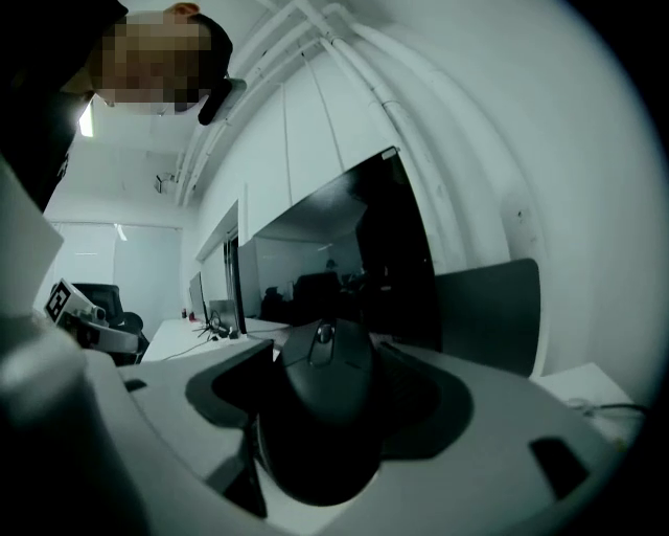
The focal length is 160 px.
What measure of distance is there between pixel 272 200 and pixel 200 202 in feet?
8.474

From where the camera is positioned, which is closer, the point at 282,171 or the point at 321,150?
the point at 321,150

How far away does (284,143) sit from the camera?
0.769m

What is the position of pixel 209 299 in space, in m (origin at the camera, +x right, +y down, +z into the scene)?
(-1.928, 0.535, 2.143)

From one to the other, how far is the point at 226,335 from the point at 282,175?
0.972 metres

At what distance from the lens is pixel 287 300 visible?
36.1 centimetres

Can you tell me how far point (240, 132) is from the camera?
4.097 feet

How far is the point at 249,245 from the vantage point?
1.649 feet

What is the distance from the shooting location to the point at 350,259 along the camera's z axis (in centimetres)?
25.0

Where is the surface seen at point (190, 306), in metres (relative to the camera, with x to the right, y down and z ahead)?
(-2.314, 0.659, 2.079)

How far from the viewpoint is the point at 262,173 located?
2.945 ft

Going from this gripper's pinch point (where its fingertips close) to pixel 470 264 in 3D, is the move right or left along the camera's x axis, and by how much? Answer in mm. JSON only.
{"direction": "right", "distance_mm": 365}

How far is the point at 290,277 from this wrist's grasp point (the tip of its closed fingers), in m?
0.262

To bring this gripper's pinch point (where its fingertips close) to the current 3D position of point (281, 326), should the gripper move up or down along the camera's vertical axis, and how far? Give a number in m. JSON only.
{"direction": "down", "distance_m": 0.101}

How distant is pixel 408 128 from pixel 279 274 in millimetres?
531

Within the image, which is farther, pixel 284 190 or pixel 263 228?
pixel 284 190

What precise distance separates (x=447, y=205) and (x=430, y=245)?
0.116 m

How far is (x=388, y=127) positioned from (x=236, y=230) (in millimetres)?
1634

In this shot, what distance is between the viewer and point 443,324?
0.821 feet

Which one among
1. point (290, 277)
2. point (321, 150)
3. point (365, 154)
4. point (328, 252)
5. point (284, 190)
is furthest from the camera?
point (284, 190)

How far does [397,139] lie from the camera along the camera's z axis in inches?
12.72

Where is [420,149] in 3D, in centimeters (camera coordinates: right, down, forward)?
(23.2, -30.0, 31.6)

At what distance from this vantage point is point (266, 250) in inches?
16.71

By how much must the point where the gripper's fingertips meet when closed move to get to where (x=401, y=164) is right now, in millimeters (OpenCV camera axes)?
(110, -199, 85)

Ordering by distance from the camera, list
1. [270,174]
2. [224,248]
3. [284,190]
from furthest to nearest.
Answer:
[224,248]
[270,174]
[284,190]

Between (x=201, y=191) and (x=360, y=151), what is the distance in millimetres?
3126

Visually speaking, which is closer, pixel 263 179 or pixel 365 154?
pixel 365 154
